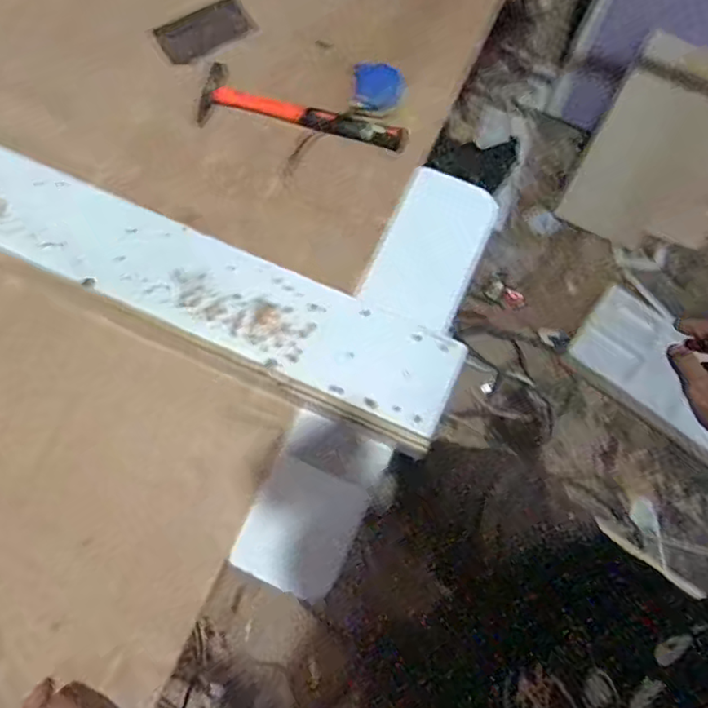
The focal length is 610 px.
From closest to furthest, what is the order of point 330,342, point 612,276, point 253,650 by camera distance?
point 330,342
point 253,650
point 612,276

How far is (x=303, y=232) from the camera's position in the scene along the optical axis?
76.0 cm

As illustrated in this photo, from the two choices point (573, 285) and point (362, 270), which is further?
point (573, 285)

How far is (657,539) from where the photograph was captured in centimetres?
139.0

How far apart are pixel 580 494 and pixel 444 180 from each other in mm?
954

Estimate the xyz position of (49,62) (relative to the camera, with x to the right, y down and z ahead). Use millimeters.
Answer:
(-430, -411, 867)

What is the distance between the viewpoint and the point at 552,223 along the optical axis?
1577mm

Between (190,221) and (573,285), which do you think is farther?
(573,285)

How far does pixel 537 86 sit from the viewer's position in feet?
5.470

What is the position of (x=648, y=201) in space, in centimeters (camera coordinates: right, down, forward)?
(78.4, -40.7, 163.3)

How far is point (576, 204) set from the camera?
66.83 inches

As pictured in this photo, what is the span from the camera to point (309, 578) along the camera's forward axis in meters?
0.676

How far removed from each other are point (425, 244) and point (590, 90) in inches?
43.60

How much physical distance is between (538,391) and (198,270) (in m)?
1.011

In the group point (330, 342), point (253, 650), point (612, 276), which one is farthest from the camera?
point (612, 276)

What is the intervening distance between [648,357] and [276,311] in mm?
1057

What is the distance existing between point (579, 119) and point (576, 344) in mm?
629

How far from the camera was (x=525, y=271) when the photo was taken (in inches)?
62.28

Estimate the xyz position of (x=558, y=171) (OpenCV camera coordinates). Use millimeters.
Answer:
(559, -499, 1681)

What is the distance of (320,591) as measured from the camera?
67.5 centimetres

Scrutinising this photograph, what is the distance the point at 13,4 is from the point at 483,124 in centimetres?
114.1

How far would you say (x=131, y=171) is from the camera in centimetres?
78.1
